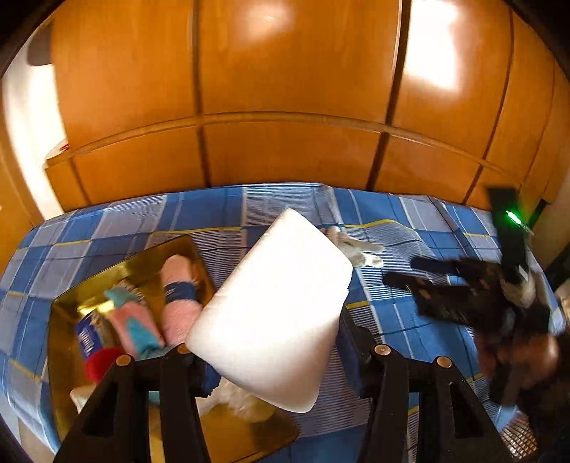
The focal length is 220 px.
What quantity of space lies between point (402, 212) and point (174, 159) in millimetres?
494

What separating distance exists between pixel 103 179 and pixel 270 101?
437 mm

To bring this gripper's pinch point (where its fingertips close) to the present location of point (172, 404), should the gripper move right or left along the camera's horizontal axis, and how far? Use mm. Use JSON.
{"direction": "left", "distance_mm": 31}

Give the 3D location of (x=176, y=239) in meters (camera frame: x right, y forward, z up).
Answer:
(-0.143, 0.270, 0.012)

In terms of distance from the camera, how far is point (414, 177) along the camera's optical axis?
46.5cm

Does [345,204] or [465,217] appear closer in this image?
[345,204]

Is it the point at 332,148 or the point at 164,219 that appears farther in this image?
the point at 332,148

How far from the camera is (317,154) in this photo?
0.423m

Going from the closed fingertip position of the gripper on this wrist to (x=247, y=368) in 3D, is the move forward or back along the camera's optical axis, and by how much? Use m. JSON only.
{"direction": "back", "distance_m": 0.054}

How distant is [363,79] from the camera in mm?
299

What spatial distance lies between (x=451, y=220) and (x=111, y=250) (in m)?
0.741

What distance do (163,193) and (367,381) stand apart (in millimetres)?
486

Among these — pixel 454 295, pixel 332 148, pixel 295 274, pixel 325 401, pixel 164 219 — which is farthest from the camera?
pixel 332 148

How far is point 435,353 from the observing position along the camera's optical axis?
21.7 cm

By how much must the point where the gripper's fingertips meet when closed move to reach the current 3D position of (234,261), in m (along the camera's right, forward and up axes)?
(-0.069, 0.176, 0.016)

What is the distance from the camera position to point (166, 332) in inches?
7.67

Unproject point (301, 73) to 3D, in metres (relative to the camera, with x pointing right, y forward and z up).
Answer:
(0.032, 0.295, 0.309)

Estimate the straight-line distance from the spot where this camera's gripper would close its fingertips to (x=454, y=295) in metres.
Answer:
0.140

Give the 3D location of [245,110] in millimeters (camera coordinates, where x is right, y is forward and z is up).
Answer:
(-69, 342, 256)

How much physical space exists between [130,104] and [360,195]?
0.504 metres

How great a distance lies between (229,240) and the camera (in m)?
0.336

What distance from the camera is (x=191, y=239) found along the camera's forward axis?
0.883 ft

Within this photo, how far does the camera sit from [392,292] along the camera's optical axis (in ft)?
0.936

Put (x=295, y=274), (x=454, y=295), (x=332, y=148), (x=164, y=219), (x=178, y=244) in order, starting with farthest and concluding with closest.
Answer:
(x=332, y=148) > (x=164, y=219) > (x=178, y=244) > (x=454, y=295) > (x=295, y=274)

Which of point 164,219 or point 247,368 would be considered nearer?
point 247,368

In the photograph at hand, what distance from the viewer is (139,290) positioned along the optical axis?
0.859 feet

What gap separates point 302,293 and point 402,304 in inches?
9.49
